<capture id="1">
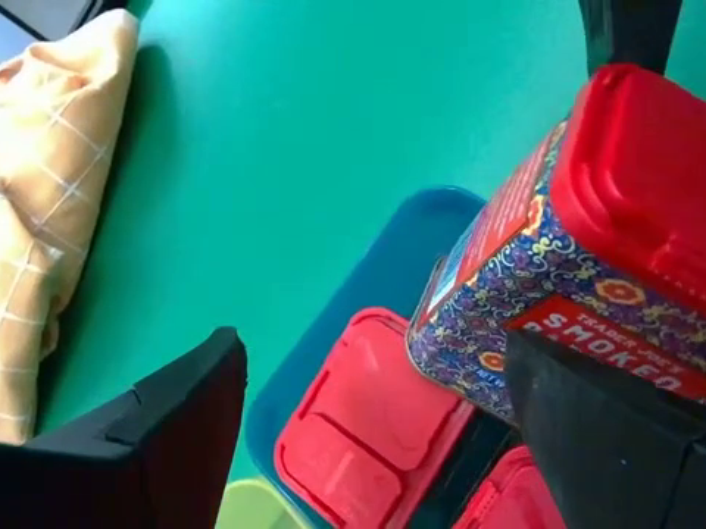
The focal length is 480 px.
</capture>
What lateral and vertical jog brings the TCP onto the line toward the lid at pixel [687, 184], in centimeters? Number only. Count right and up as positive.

(4.9, 4.2)

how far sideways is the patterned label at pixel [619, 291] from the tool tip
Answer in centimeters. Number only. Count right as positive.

3.9

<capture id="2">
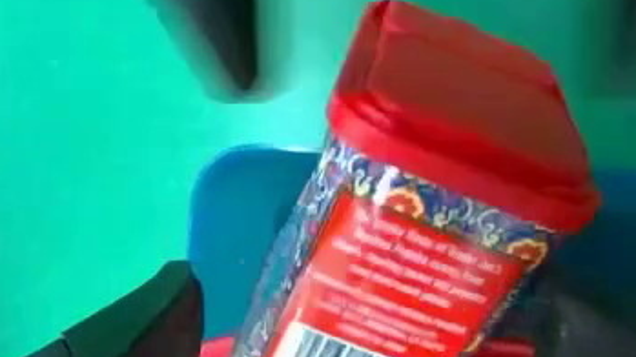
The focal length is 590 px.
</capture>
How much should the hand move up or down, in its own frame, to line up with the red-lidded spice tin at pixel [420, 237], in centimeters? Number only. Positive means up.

1.5

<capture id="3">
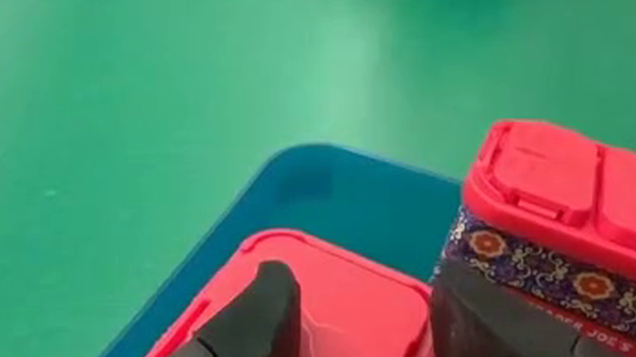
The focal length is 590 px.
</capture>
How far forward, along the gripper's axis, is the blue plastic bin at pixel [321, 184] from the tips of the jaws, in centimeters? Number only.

12.4

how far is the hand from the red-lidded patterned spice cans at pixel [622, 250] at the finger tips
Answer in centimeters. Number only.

4.7

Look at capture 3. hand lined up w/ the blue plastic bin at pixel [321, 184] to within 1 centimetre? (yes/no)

No.

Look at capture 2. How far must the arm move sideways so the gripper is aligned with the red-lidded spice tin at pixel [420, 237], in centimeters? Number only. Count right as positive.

0.8

